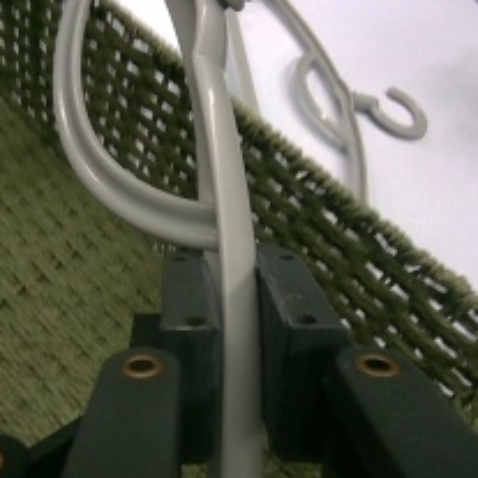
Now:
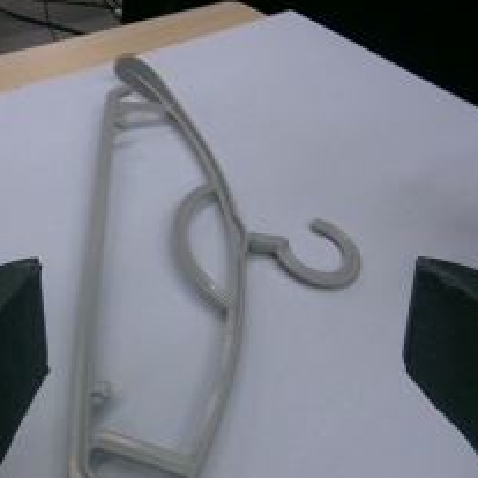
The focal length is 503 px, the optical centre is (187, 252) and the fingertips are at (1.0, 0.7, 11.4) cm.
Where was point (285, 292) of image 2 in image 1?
[379, 139]
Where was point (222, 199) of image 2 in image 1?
[325, 67]
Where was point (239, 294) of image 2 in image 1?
[355, 133]
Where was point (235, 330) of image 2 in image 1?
[358, 159]
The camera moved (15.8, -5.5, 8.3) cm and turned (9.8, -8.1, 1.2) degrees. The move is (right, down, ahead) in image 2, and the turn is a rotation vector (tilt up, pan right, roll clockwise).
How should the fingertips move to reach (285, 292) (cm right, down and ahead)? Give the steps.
Same point in image 1: (379, 139)
Lens distortion: small
Corrected for the turn = (379, 139) rotated by (-9.8, 8.1, -1.2) degrees = (458, 218)
Disparity in x = 458 - 285 = 173 px
Pixels from centre = 458 - 187 = 271 px
Depth = (focal length * move right - pixels from centre * move ahead) / disparity = (503 * 15.8 - 271 * 8.3) / 173 = (7947.4 - 2249.3) / 173 = 5698.1 / 173 = 32.9 cm
Right of the camera = (x - centre x) * depth / focal length = (285 - 187) * 32.9 / 503 = 6.4 cm
Down from the camera = (y - centre y) * depth / focal length = (292 - 252) * 32.9 / 503 = 2.6 cm
Offset = (right, down, depth) - fingertips = (6.4, 2.6, 32.9) - (1.0, 0.7, 11.4) = (5.4, 1.9, 21.5) cm
Between the fingers? no
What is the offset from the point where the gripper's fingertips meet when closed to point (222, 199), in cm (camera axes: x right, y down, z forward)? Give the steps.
Same point in image 1: (325, 67)
Lens distortion: small
Corrected for the turn = (325, 67) rotated by (-9.8, 8.1, -1.2) degrees = (393, 150)
Disparity in x = 393 - 222 = 171 px
Pixels from centre = 393 - 187 = 206 px
Depth = (focal length * move right - pixels from centre * move ahead) / disparity = (503 * 15.8 - 206 * 8.3) / 171 = (7947.4 - 1709.8) / 171 = 6237.6 / 171 = 36.5 cm
Right of the camera = (x - centre x) * depth / focal length = (222 - 187) * 36.5 / 503 = 2.5 cm
Down from the camera = (y - centre y) * depth / focal length = (199 - 252) * 36.5 / 503 = -3.8 cm
Offset = (right, down, depth) - fingertips = (2.5, -3.8, 36.5) - (1.0, 0.7, 11.4) = (1.5, -4.5, 25.1) cm
Between the fingers? no
